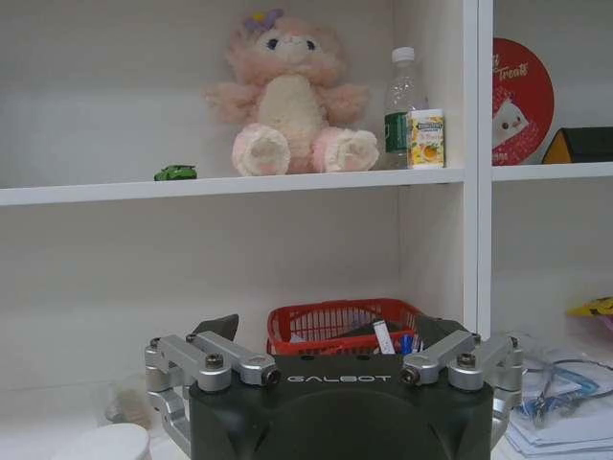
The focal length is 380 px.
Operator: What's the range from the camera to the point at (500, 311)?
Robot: 77.3 cm
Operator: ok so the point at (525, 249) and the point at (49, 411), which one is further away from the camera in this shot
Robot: the point at (525, 249)
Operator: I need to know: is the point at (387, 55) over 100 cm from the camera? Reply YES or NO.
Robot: NO
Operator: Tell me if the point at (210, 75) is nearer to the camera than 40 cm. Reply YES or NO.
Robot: NO
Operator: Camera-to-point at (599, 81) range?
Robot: 73.4 cm
